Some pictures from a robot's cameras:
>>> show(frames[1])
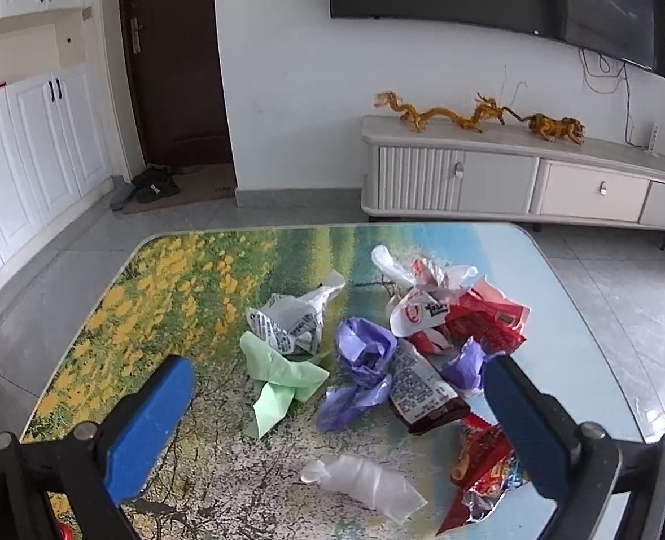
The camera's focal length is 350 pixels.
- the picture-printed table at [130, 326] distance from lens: 13.6 inches
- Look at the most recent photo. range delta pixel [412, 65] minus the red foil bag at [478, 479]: 37.6 inches
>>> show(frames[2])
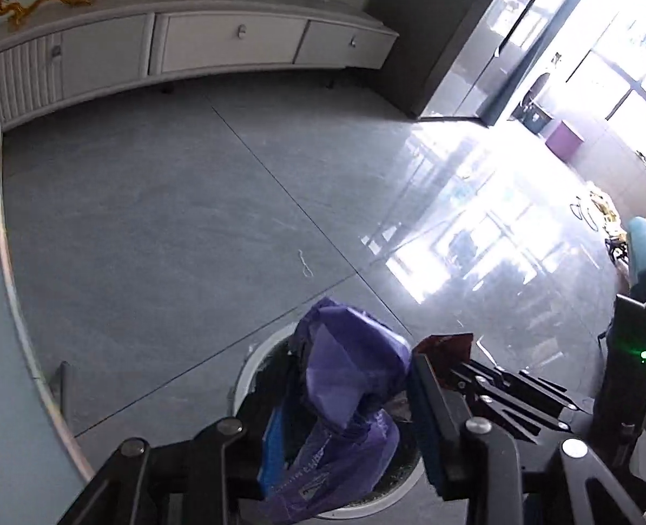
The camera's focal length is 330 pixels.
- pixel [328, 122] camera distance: 49.8 inches
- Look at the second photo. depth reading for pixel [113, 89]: 31.6 inches
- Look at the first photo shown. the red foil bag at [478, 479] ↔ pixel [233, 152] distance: 60.6 inches
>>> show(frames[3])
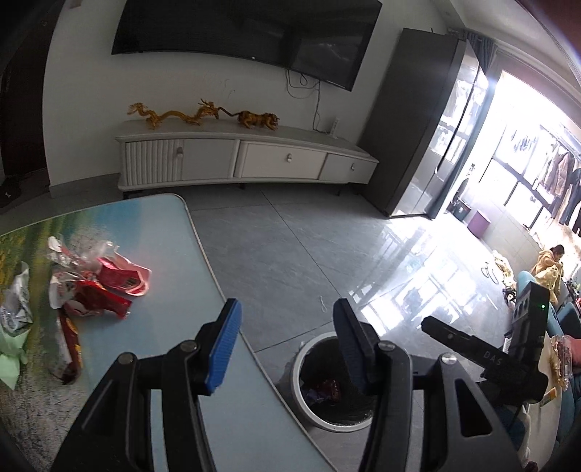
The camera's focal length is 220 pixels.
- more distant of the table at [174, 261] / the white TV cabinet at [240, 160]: the white TV cabinet
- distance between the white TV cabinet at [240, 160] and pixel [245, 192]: 10.5 inches
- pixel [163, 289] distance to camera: 9.7 inches
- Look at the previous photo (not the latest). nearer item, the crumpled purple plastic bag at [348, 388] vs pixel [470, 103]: the crumpled purple plastic bag at [348, 388]
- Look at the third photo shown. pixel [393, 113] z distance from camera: 57.2 inches
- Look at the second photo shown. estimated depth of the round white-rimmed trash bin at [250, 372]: 13.7 inches
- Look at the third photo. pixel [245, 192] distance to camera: 53.6 inches
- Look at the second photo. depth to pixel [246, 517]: 17.2 inches
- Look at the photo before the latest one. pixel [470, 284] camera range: 38.7 inches
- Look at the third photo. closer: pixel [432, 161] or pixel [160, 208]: pixel [160, 208]
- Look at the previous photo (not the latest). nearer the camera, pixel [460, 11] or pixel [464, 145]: pixel [460, 11]
